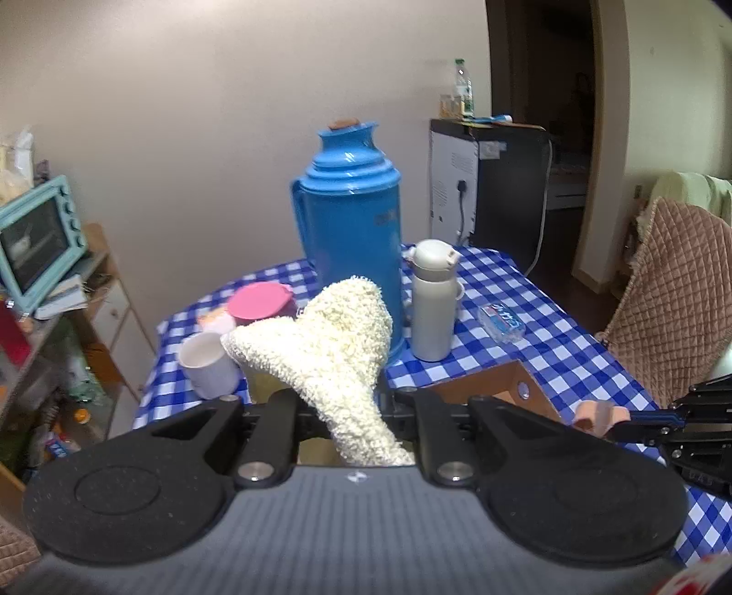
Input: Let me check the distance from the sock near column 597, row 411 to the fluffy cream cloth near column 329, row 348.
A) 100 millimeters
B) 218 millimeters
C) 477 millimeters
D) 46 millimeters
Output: B
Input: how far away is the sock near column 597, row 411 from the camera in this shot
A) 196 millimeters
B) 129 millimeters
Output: A
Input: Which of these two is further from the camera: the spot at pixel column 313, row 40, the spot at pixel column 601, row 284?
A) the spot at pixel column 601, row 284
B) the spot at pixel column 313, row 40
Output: A
